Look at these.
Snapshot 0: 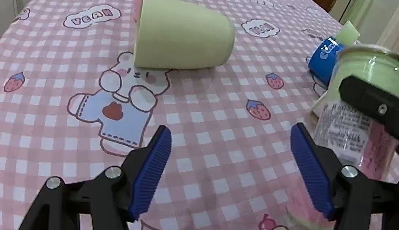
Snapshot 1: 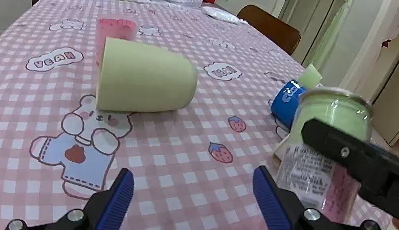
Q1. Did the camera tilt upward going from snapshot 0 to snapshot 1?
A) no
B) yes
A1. B

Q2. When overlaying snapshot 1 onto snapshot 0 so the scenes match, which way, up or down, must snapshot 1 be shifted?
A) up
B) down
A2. A

